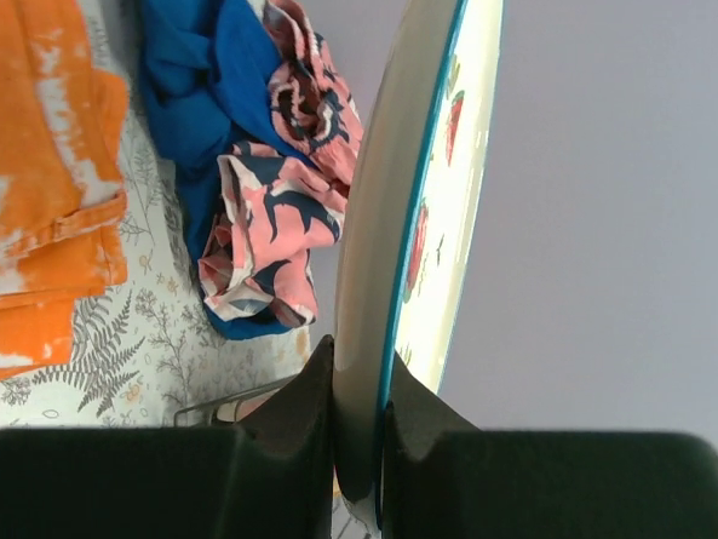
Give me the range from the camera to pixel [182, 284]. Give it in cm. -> 43.7 centimeters
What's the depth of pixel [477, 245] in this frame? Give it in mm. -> 644 millimeters
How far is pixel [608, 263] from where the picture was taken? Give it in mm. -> 602 millimeters
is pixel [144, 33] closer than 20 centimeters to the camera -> no
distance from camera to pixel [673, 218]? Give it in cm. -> 56.2 centimeters
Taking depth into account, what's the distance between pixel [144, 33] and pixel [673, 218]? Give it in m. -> 0.583 meters
